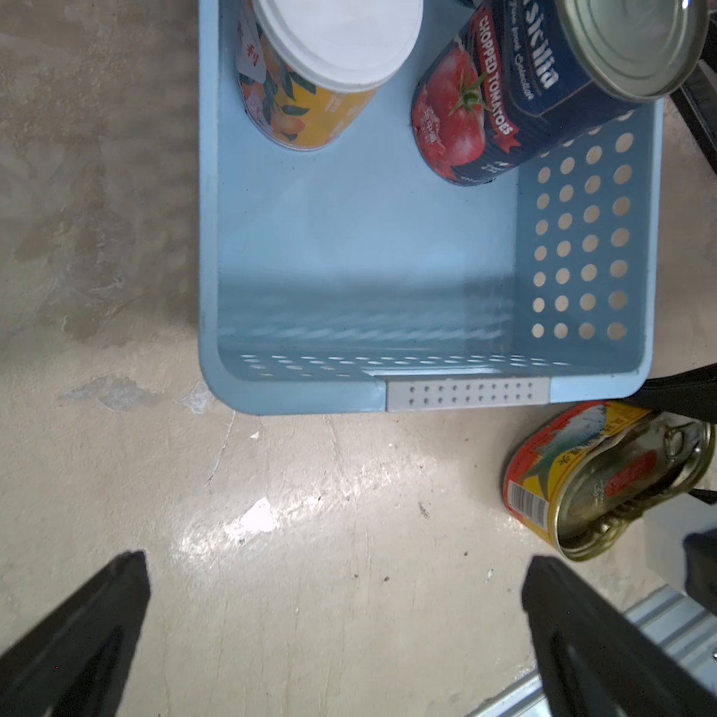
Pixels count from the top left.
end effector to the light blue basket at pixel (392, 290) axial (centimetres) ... 16.4
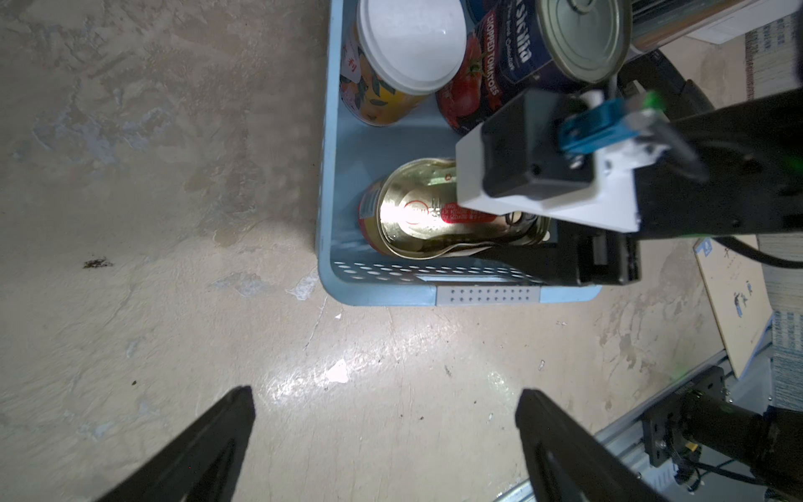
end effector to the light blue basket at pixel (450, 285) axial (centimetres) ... 7.0
